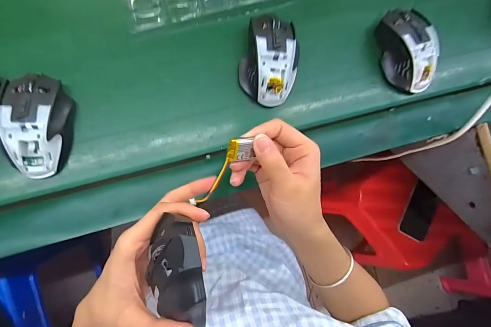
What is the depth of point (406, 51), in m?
0.356
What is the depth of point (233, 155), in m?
0.231
